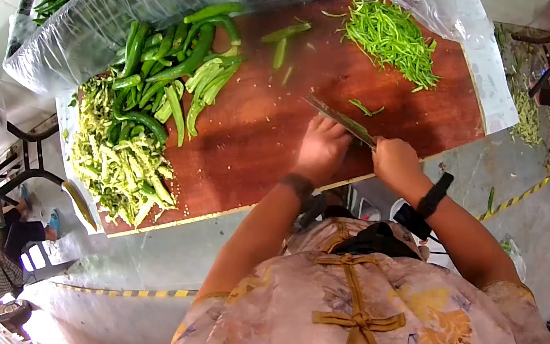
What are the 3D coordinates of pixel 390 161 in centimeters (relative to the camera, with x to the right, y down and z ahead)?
(17.8, -1.5, 36.3)

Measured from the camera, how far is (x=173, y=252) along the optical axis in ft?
4.175

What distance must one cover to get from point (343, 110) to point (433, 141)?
0.713 feet

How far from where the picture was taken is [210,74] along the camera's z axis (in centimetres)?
45.1

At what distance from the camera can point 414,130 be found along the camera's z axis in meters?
0.469

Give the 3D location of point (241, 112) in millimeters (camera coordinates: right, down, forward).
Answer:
(-67, -116, 483)

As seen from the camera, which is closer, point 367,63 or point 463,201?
point 367,63

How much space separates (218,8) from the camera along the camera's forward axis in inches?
16.90

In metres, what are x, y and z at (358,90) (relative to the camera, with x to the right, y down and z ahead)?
(0.166, -0.165, 0.470)

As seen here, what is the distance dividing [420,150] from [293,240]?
0.329m

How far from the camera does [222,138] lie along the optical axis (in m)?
0.488

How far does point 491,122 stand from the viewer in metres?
0.459

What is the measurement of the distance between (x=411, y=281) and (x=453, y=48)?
0.556m

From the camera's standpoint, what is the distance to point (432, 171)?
1192 mm

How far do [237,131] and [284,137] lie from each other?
0.303 ft

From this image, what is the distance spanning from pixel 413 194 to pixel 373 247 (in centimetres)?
10.1

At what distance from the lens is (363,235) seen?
1.180ft

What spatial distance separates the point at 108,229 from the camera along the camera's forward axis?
520 millimetres

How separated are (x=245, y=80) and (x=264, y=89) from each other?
0.044 metres
